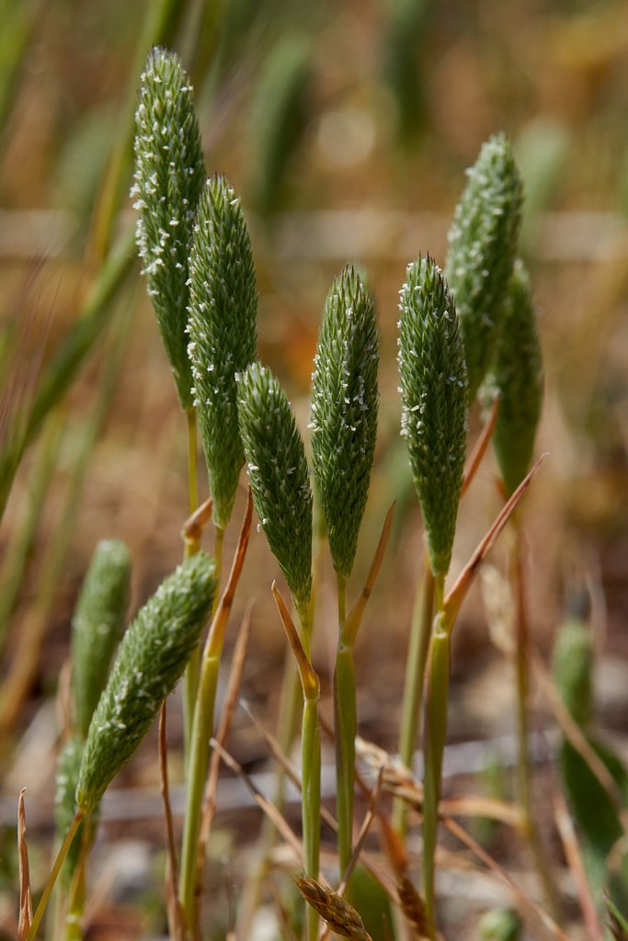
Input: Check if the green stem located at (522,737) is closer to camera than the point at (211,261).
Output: no
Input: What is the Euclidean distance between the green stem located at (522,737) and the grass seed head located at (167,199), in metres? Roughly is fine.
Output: 0.09 m
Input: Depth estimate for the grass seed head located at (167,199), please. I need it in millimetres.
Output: 175 mm
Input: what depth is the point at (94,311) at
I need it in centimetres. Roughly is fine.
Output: 23 cm
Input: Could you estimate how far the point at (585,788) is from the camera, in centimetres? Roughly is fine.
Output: 24 cm
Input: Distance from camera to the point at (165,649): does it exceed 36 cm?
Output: no
